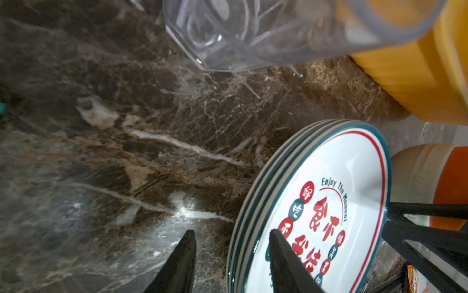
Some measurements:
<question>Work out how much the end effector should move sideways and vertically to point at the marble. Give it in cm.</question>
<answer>5.2 centimeters left, 4.8 centimeters up.</answer>
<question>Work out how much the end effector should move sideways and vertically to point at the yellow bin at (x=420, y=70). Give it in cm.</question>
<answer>17.2 centimeters right, 7.9 centimeters up.</answer>
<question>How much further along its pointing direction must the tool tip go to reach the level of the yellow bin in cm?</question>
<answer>About 9.7 centimeters.</answer>
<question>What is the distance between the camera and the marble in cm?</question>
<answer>About 9.4 centimeters.</answer>
